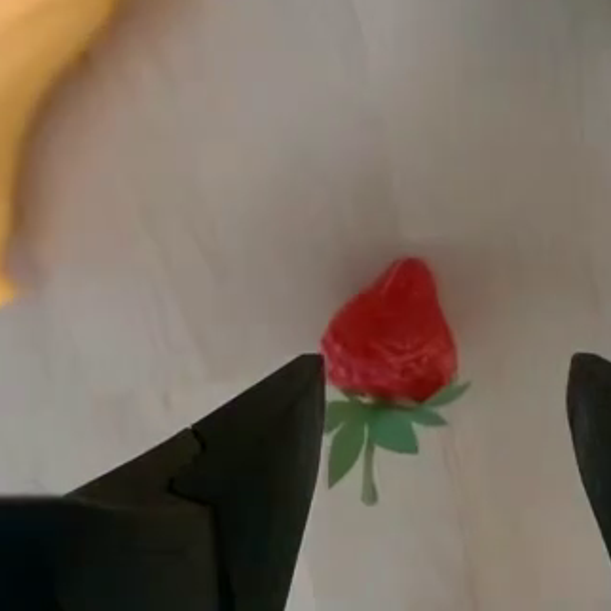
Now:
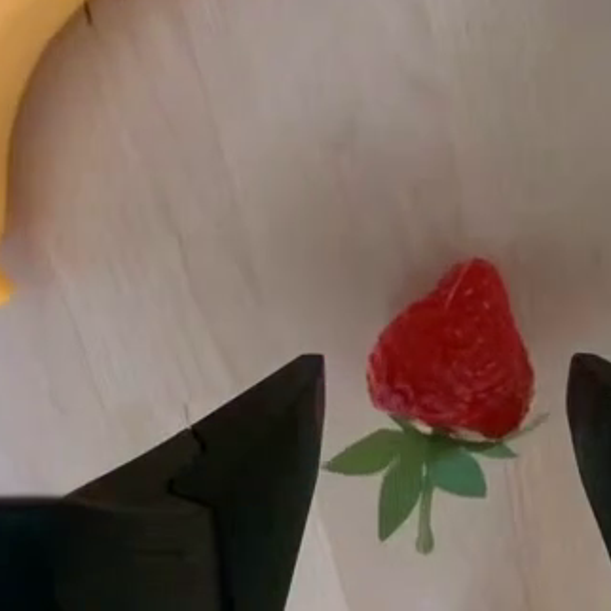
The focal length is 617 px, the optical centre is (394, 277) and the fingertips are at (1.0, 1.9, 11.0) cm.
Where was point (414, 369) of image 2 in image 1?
[357, 348]
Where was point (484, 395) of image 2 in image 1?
[413, 367]
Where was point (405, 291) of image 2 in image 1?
[348, 284]
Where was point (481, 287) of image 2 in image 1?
[412, 280]
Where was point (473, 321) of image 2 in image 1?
[405, 308]
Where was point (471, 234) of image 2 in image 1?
[404, 238]
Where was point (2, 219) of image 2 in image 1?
[8, 229]
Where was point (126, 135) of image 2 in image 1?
[115, 160]
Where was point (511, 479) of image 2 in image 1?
[440, 438]
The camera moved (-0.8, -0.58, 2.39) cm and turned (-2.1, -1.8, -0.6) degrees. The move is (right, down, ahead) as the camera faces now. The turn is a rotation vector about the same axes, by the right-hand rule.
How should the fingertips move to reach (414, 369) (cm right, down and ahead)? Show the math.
Match in image 1: (357, 348)
Lens distortion: small
Corrected for the turn = (357, 348) rotated by (2.1, 1.8, 0.6) degrees = (376, 325)
Disparity in y = 325 - 369 = -44 px
Pixels from centre = 325 - 277 = 48 px
Depth = (focal length * move down - pixels from centre * move ahead) / disparity = (617 * (-0.58) - 48 * 2.39) / (-44) = (-357.86 - 114.72) / (-44) = -472.58 / (-44) = 10.7 cm
Right of the camera = (x - centre x) * depth / focal length = (414 - 394) * 10.7 / 617 = 0.3 cm
Down from the camera = (y - centre y) * depth / focal length = (369 - 277) * 10.7 / 617 = 1.6 cm
Offset = (right, down, depth) - fingertips = (0.3, 1.6, 10.7) - (1.0, 1.9, 11.0) = (-0.7, -0.3, -0.3) cm
Between the fingers? yes
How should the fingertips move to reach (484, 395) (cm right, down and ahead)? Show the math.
Match in image 1: (413, 367)
Lens distortion: small
Corrected for the turn = (413, 367) rotated by (2.1, 1.8, 0.6) degrees = (431, 344)
Disparity in x = 431 - 484 = -53 px
Pixels from centre = 431 - 394 = 37 px
Depth = (focal length * move right - pixels from centre * move ahead) / disparity = (617 * (-0.8) - 37 * 2.39) / (-53) = (-493.6 - 88.43) / (-53) = -582.03 / (-53) = 11.0 cm
Right of the camera = (x - centre x) * depth / focal length = (484 - 394) * 11.0 / 617 = 1.6 cm
Down from the camera = (y - centre y) * depth / focal length = (395 - 277) * 11.0 / 617 = 2.1 cm
Offset = (right, down, depth) - fingertips = (1.6, 2.1, 11.0) - (1.0, 1.9, 11.0) = (0.6, 0.2, 0.0) cm
Between the fingers? yes
